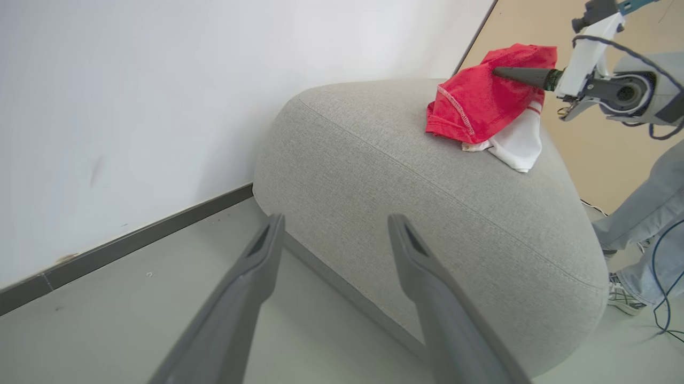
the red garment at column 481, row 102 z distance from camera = 0.35 metres
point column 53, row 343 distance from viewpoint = 0.32 metres
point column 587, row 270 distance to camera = 0.29 metres
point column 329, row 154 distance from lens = 0.37 metres
